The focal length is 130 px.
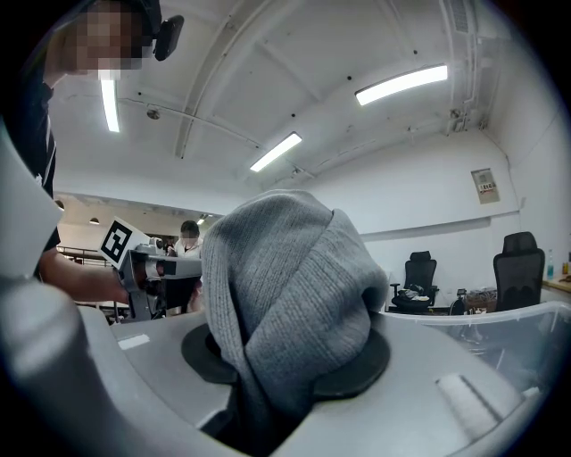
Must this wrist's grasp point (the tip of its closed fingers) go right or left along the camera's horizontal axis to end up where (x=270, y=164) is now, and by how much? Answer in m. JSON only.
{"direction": "left", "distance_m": 0.351}

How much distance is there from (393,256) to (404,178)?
139.4 cm

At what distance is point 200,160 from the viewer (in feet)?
9.26

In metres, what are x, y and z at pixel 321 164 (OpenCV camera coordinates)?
(0.774, -1.416, 2.644)

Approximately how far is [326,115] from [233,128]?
1.69 meters

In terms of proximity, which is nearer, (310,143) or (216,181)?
(310,143)

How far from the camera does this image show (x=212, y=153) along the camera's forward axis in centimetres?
266.0

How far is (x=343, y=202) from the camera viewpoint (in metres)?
2.68

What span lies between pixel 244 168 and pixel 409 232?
12.717 feet

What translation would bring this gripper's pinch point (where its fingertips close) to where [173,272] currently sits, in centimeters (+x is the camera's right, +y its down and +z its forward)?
(-15.1, 0.6, 4.9)

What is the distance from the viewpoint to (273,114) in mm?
1860

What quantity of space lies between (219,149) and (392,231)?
12.699 ft

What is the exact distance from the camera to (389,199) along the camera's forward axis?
6.640 ft

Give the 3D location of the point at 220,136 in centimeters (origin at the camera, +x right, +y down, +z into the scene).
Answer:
(-128.5, -190.6, 222.2)

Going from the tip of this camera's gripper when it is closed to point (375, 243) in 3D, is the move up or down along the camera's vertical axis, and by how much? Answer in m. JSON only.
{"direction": "down", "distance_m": 0.166}

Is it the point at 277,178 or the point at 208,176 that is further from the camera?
the point at 277,178

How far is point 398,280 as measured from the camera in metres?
1.85

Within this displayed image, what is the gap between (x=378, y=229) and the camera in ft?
7.07

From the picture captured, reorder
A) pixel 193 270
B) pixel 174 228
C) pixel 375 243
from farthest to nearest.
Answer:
1. pixel 174 228
2. pixel 375 243
3. pixel 193 270

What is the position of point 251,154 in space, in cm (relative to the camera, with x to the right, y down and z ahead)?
(-78.6, -177.2, 283.4)

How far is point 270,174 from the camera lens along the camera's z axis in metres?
3.54

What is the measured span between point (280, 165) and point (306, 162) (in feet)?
2.13

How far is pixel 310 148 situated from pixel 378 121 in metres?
1.41

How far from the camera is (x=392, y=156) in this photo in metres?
1.95

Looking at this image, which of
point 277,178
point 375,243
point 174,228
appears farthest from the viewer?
point 174,228

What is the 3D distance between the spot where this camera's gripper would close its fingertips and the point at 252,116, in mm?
2764

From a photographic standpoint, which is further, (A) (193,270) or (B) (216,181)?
(B) (216,181)
